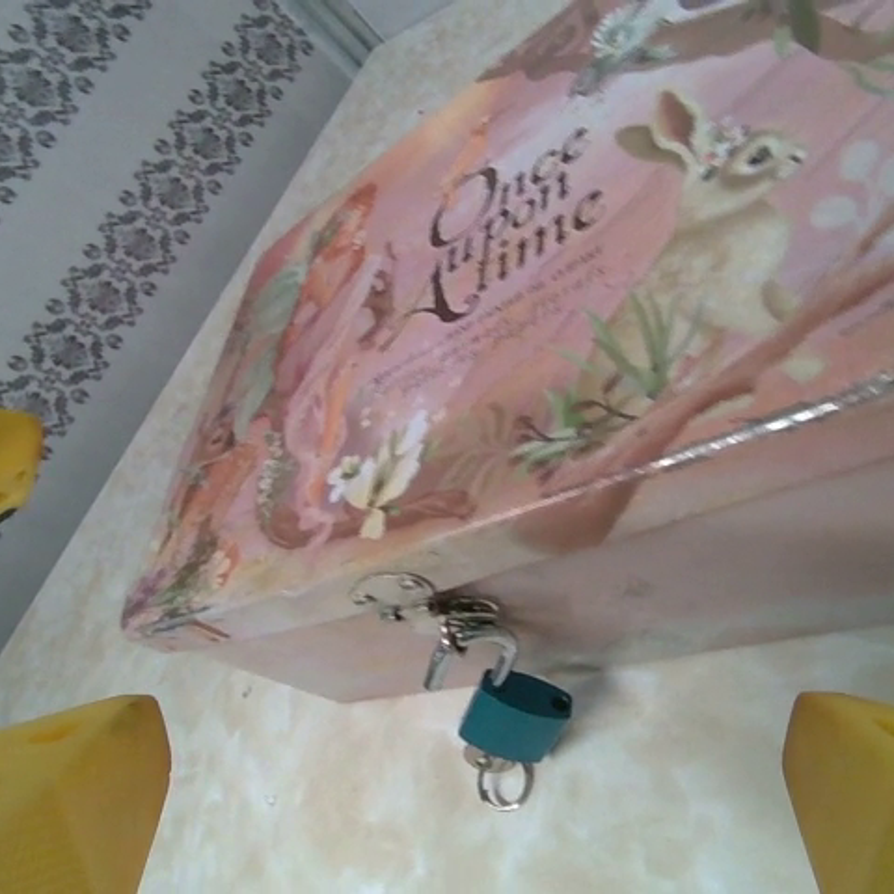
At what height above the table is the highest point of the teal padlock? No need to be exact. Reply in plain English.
It reaches 4 cm.
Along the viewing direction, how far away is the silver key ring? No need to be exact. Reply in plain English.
21 cm.
